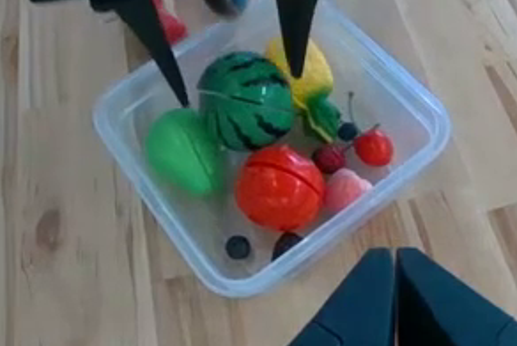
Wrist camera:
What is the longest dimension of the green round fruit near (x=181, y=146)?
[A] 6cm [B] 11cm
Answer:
[A] 6cm
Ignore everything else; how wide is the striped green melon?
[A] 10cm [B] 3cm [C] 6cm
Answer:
[C] 6cm
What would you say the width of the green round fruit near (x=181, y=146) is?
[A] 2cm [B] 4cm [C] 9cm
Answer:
[B] 4cm
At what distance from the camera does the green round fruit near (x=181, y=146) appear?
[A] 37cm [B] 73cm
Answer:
[A] 37cm
